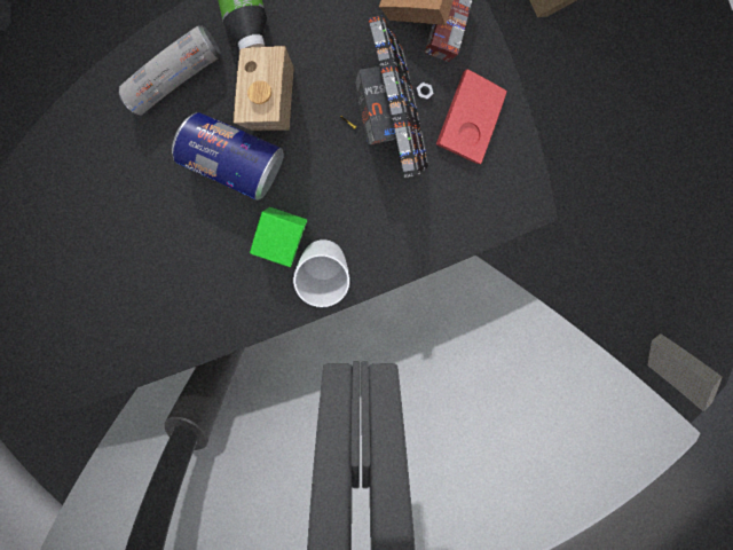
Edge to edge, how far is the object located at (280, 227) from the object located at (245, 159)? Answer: 1.5 centimetres.
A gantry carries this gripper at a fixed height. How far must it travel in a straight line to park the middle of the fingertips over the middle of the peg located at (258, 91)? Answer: 16.8 centimetres.
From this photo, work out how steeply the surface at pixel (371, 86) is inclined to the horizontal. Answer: 0 deg.
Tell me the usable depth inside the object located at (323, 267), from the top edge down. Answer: 7.8 centimetres.
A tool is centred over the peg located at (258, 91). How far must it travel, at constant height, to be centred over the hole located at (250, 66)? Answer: 3.3 centimetres.
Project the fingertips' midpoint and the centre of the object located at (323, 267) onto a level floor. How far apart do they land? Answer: 5.8 centimetres.
